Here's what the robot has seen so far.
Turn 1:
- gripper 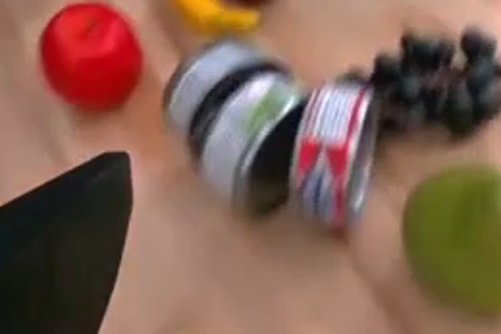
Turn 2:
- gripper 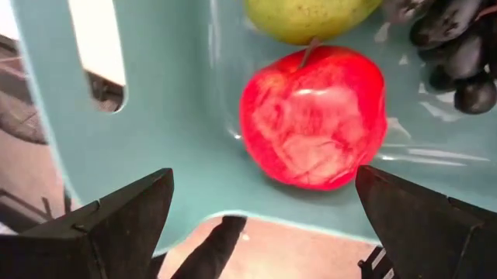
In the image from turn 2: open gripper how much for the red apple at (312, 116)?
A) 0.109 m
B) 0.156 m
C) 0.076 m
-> C
